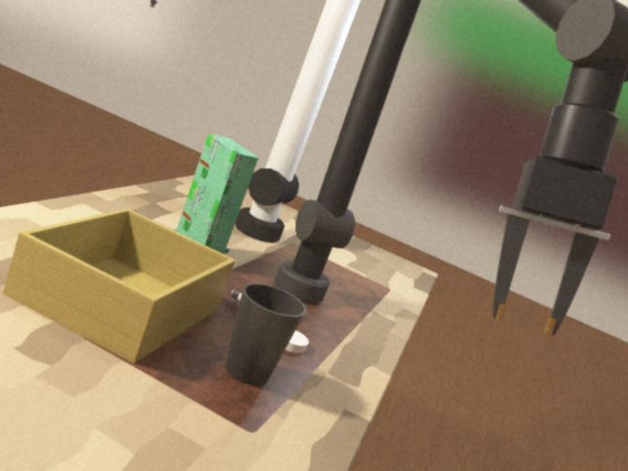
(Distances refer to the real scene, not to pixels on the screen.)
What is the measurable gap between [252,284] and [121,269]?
227 millimetres

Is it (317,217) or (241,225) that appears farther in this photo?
(241,225)

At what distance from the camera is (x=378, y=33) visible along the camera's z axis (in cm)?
93.8

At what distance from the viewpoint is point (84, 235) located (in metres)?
0.794

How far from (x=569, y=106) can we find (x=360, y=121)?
15.15 inches

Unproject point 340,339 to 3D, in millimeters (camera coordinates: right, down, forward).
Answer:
(37, 146, 922)

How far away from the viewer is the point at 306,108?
1.160 metres

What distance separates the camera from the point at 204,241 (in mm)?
973

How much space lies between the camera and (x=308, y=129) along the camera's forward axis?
1.182 m

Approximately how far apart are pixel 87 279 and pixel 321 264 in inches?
16.27

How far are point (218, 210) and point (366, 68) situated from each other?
0.296 m

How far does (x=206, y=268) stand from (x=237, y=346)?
174 millimetres

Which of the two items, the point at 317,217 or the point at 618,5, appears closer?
the point at 618,5

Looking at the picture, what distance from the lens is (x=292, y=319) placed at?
690 millimetres

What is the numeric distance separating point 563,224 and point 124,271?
0.540m

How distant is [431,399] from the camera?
9.282ft

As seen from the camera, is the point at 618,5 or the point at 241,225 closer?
the point at 618,5

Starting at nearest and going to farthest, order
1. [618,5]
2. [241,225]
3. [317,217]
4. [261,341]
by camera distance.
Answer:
[618,5], [261,341], [317,217], [241,225]

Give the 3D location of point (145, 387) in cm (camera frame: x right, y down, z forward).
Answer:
(-16.4, 14.7, 63.9)

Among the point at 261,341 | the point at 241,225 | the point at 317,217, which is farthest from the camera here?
the point at 241,225

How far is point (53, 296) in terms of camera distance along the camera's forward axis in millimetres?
684

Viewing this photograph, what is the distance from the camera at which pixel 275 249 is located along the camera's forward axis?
47.21 inches

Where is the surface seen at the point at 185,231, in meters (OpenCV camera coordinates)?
(-0.198, -0.006, 1.016)
